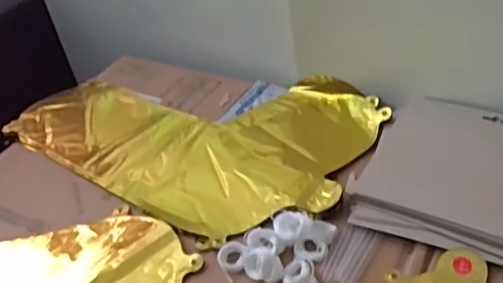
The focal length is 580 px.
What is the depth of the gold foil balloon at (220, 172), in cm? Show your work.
Endpoints: (4, 126), (391, 117)
True span ≈ 44.2 cm
Span in the image = sqrt((391 - 4)^2 + (126 - 117)^2) = 387 px
Distance = focal length * true span / span in the image = 580 * 44.2 / 387 = 66.2 cm
